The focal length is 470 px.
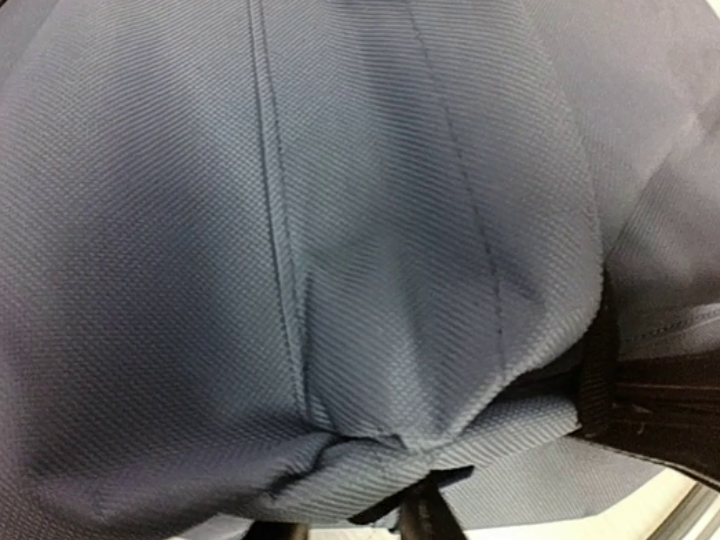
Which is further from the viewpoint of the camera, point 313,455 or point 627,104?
point 627,104

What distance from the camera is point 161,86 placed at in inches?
3.38

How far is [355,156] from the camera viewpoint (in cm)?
9.3

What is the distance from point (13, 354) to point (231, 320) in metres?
0.040

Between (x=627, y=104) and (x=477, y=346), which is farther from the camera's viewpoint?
(x=627, y=104)

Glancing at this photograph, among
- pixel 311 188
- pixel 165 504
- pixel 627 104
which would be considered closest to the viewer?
pixel 165 504

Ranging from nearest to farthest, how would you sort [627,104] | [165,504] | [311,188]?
[165,504] < [311,188] < [627,104]

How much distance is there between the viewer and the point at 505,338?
76 millimetres

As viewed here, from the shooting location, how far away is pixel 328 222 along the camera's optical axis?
9.0cm

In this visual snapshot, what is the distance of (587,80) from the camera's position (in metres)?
0.142

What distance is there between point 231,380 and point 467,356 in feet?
0.134

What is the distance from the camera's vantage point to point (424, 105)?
0.090 meters

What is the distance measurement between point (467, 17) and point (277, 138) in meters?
0.049

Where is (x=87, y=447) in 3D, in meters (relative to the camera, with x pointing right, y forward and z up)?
(-0.045, 0.065, -0.030)

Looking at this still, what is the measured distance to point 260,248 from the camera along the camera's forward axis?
3.40 inches

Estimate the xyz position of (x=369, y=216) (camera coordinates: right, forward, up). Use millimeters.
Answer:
(2, 90, 10)

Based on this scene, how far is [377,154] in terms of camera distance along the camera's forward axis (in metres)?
0.093

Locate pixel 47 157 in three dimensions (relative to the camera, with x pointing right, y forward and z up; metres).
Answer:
(-0.060, 0.074, 0.020)

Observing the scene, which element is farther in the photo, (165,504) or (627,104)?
(627,104)

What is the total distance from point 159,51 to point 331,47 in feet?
0.129

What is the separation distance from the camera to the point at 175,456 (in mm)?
71

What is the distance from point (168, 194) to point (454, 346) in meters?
0.058
